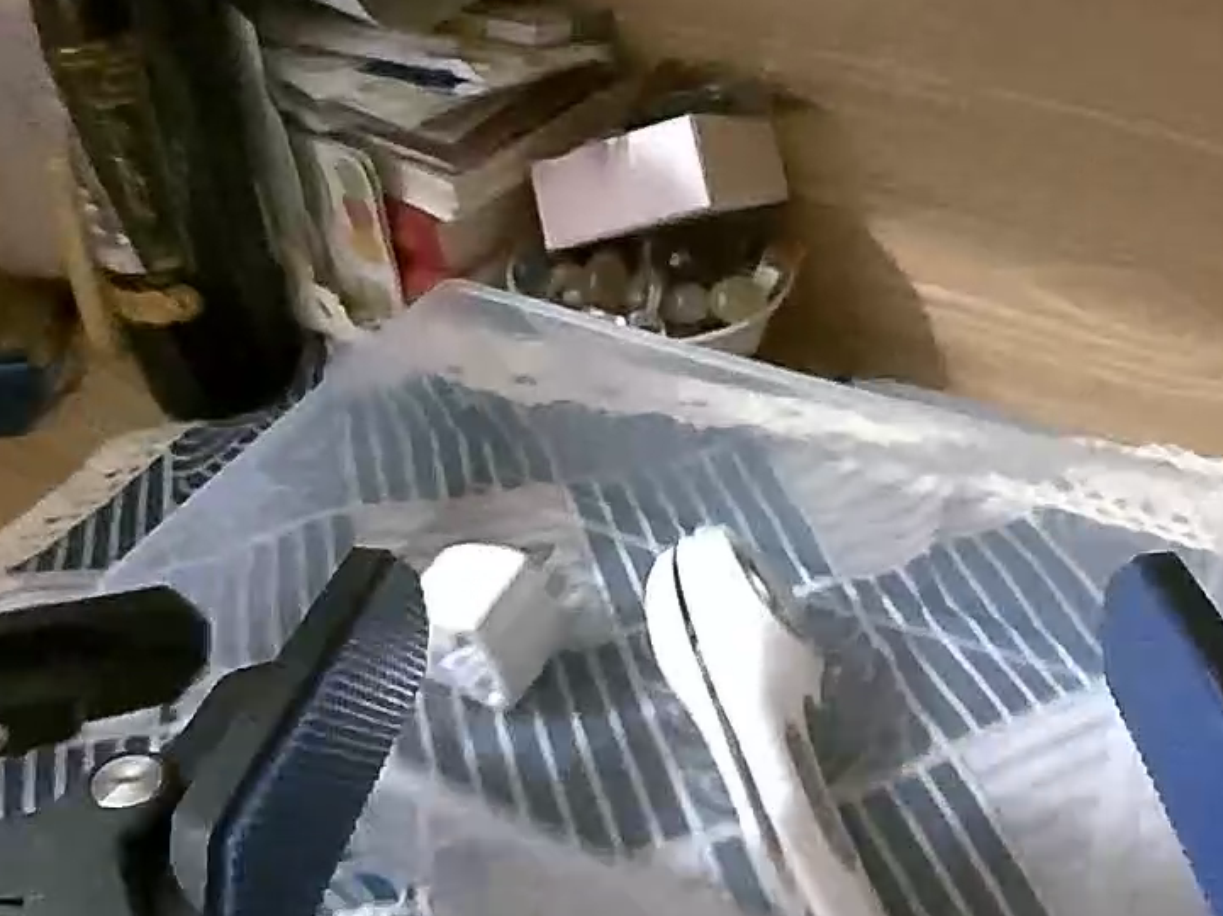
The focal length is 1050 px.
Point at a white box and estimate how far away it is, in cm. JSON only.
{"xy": [698, 163], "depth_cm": 35.5}
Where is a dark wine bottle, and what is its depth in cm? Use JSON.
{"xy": [141, 55], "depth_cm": 30.4}
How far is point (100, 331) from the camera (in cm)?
40.8
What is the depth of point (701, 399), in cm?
35.4
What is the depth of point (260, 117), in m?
0.354
